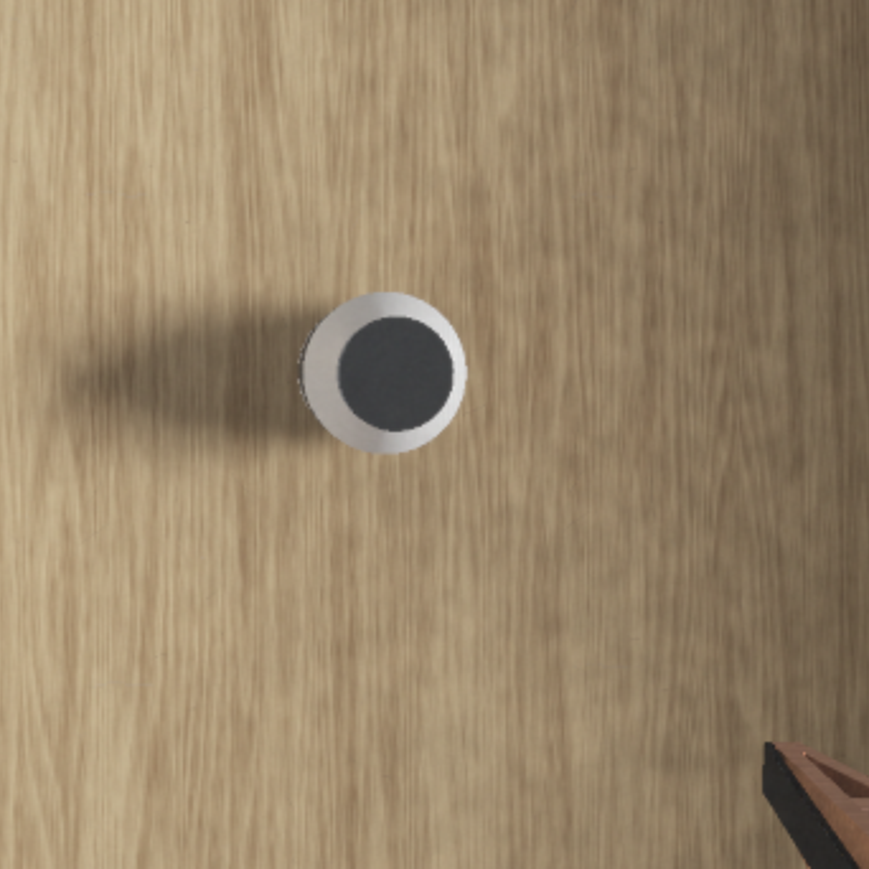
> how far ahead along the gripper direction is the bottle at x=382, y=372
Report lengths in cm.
approximately 18.5 cm
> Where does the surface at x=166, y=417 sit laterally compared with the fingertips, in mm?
76 mm left
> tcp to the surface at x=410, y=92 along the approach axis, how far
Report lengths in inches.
approximately 11.7 in
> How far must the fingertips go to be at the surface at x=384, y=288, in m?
approximately 0.293 m
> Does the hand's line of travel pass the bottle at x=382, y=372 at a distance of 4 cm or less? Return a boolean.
true
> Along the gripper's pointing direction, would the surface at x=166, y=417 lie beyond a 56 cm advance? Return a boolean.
false
